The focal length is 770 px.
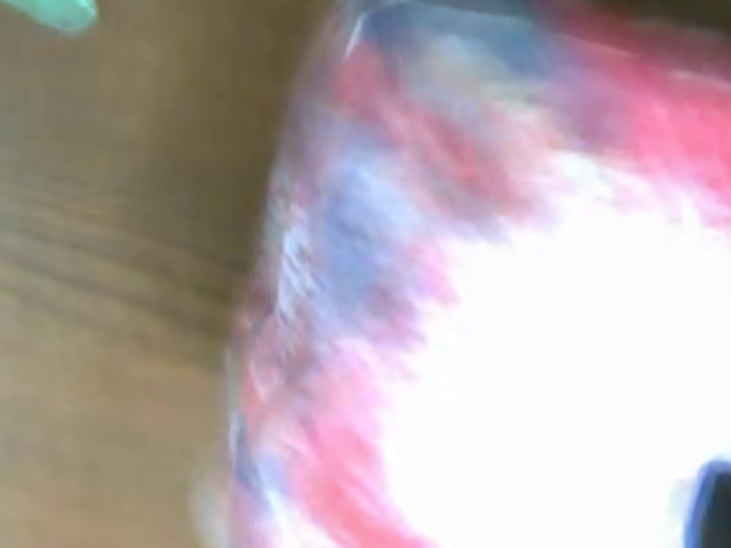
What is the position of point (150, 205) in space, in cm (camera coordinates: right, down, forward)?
(-6.0, -1.9, 20.9)

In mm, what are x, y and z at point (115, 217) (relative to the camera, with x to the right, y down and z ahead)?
(-70, -16, 210)

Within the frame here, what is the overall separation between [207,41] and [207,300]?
0.07m

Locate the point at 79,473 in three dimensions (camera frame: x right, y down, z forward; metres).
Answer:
(-0.088, 0.061, 0.236)

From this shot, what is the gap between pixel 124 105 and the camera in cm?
20.0

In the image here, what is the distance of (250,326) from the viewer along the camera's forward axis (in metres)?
0.22

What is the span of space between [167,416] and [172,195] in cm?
6.8

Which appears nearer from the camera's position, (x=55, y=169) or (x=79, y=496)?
(x=55, y=169)

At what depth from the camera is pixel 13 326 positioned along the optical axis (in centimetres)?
22.1

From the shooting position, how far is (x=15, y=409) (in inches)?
9.01

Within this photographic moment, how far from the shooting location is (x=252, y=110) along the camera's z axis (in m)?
0.20

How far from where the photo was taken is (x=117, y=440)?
0.23 meters

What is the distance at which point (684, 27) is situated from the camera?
195mm

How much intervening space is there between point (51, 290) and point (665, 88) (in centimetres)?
16.8

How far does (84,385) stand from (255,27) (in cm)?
11.6

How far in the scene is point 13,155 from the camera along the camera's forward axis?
205 millimetres

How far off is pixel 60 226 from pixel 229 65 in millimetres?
66

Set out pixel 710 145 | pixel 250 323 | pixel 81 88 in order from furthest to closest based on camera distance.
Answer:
pixel 250 323, pixel 81 88, pixel 710 145

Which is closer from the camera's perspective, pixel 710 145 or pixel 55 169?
pixel 710 145

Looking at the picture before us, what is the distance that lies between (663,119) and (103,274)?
15.1 cm

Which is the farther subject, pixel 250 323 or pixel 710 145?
pixel 250 323

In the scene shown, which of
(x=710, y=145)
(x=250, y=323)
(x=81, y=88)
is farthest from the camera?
(x=250, y=323)

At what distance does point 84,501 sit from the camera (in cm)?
23.9
